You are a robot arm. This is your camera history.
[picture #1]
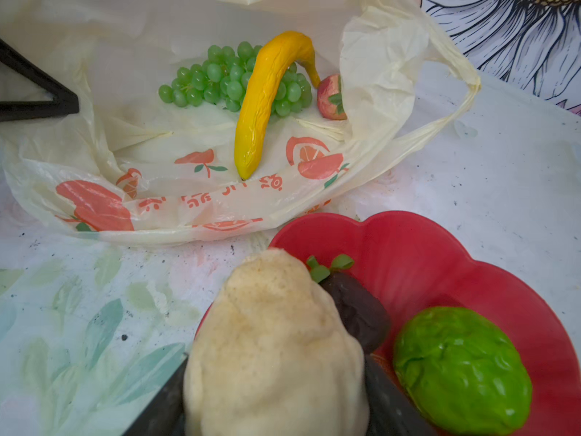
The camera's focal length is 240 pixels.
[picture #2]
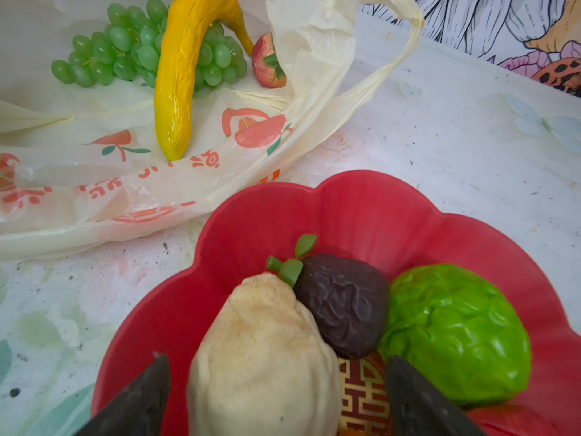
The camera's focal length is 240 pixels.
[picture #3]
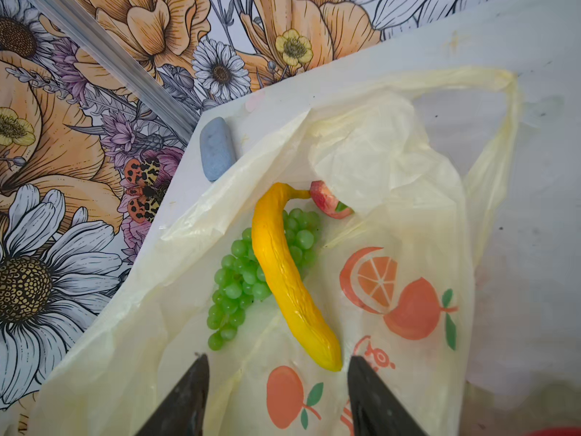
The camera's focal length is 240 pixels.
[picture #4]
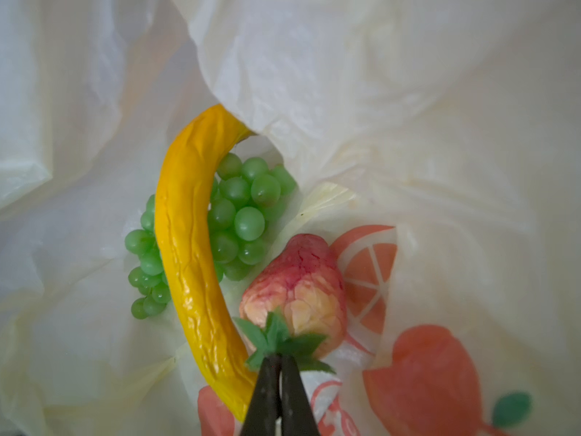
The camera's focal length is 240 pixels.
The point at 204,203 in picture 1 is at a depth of 19.9 centimeters.
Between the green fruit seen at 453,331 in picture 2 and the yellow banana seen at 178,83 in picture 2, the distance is 24.1 centimeters.
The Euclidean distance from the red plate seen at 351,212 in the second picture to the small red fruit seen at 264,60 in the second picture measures 18.3 centimeters.
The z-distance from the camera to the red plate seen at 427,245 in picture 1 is 20.2 centimeters.
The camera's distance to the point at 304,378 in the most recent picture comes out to 13.5 centimeters.
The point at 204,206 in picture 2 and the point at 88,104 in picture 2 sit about 18.7 centimeters from each other.
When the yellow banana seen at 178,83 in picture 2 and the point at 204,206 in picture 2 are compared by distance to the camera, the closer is the point at 204,206 in picture 2.
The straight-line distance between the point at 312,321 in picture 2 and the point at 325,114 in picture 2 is 15.5 centimeters.
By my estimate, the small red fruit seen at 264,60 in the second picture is 26.1 centimeters from the camera.
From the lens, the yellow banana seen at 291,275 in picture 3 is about 21.2 centimeters away.
